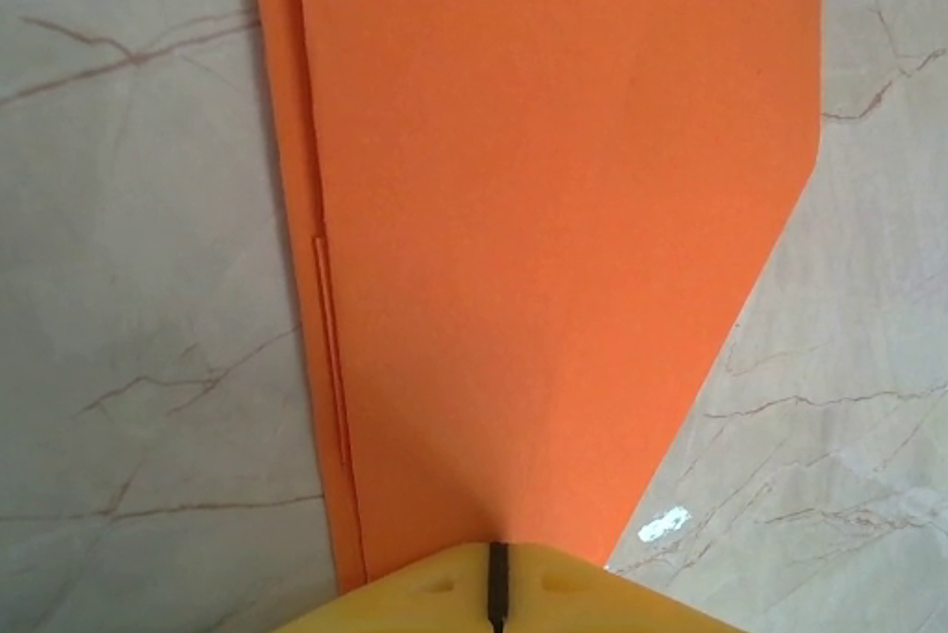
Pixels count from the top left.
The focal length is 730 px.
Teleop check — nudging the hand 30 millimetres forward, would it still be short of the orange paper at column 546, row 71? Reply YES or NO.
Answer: NO
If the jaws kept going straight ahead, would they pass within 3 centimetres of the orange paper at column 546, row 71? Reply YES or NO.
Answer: NO
